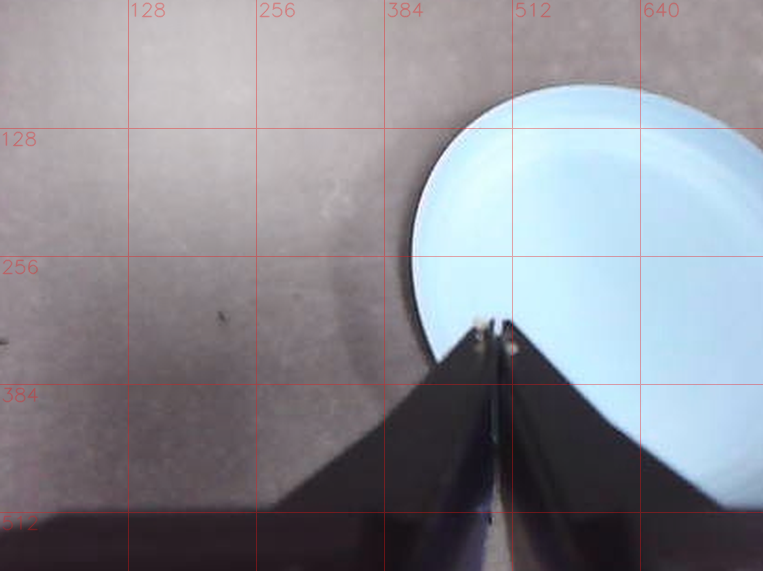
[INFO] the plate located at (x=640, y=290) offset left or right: right by 6.5 cm
